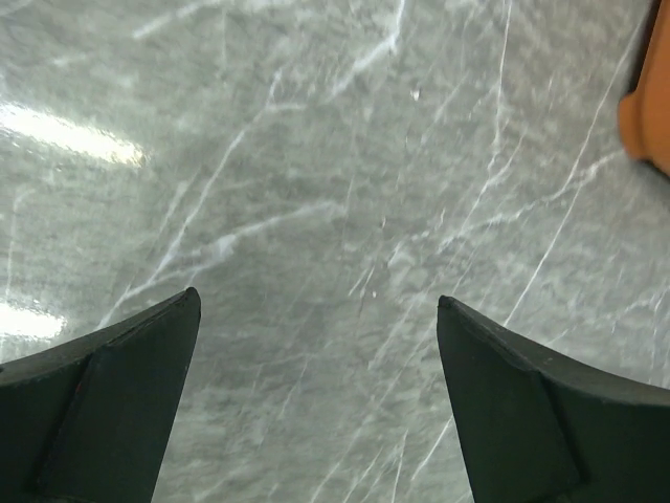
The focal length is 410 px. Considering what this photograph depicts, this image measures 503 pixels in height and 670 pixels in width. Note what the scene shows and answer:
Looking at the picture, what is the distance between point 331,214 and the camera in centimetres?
29.6

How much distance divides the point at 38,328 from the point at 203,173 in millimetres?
127

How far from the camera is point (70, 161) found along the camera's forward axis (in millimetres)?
224

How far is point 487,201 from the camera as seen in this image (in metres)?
0.36

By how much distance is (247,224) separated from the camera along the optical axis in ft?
0.89

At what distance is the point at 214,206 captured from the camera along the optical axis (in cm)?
26.0

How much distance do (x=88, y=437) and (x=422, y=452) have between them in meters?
0.33

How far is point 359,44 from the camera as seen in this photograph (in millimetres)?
291

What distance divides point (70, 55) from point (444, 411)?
1.228 ft

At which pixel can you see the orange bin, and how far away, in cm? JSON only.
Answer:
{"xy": [651, 105], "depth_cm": 39.7}

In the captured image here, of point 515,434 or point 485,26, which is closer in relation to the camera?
point 515,434

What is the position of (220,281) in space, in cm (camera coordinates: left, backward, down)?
(7.3, -26.6, 1.8)

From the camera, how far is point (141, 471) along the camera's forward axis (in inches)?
4.20

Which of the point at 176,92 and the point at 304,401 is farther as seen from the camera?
the point at 304,401

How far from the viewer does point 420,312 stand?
0.34 meters

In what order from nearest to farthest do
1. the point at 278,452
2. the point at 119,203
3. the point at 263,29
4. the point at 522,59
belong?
the point at 119,203 → the point at 263,29 → the point at 278,452 → the point at 522,59

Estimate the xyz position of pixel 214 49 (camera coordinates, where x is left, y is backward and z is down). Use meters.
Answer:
(0.073, -0.250, -0.125)

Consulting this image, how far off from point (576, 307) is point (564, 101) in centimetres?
21.1
